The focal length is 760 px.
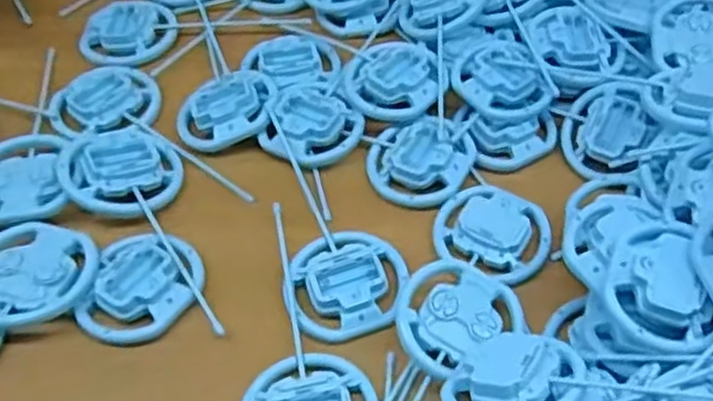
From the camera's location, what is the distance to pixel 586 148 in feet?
2.38

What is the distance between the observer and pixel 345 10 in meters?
0.88

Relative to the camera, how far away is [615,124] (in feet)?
2.35

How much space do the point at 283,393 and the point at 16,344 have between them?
0.24 meters

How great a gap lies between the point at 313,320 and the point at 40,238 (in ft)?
0.83

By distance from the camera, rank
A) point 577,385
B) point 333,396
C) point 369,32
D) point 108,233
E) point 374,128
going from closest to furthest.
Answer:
1. point 577,385
2. point 333,396
3. point 108,233
4. point 374,128
5. point 369,32

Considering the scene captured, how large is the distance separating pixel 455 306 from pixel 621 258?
0.457 feet

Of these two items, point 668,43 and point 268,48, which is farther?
point 268,48

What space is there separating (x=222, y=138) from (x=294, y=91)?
88mm

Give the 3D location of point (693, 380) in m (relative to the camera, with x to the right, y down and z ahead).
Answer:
(0.232, 0.124, 0.495)

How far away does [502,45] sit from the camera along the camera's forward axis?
773mm

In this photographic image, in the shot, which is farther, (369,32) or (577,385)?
(369,32)

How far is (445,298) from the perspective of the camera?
614 mm

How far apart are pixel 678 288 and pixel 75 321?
1.571 ft

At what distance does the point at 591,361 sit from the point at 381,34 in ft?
1.55

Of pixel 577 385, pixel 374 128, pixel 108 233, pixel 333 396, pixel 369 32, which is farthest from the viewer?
pixel 369 32

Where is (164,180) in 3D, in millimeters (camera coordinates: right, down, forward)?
(-178, -19, 749)

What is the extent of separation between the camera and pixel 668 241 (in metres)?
0.54

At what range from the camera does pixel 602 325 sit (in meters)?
0.58

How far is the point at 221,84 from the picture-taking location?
79.2 centimetres

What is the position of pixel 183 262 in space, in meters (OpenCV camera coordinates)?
(-0.146, 0.054, 0.680)

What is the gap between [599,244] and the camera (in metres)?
0.58

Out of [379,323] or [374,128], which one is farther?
[374,128]
